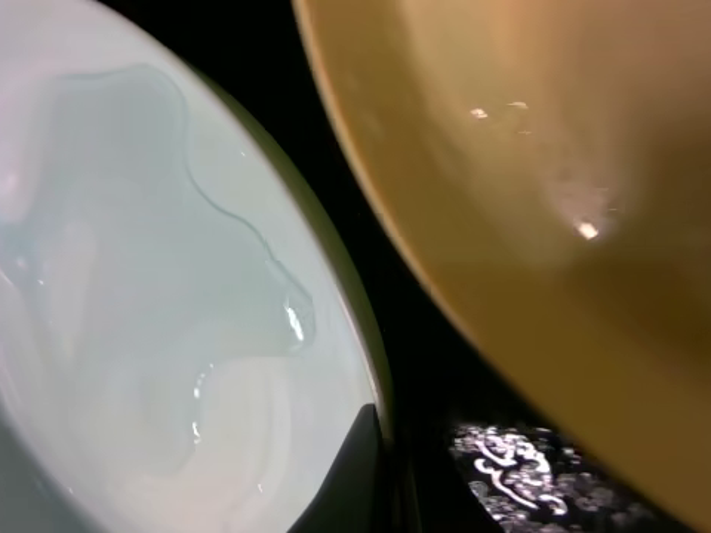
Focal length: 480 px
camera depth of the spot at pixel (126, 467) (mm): 141
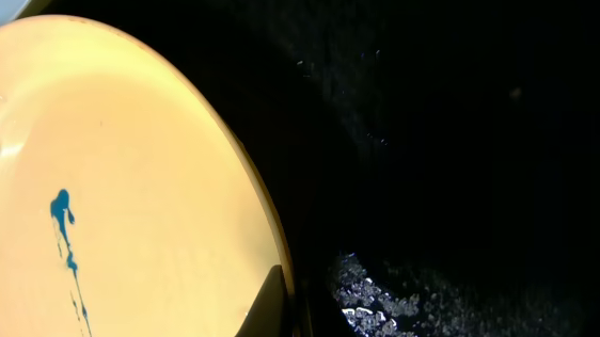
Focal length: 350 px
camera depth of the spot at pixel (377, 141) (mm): 104
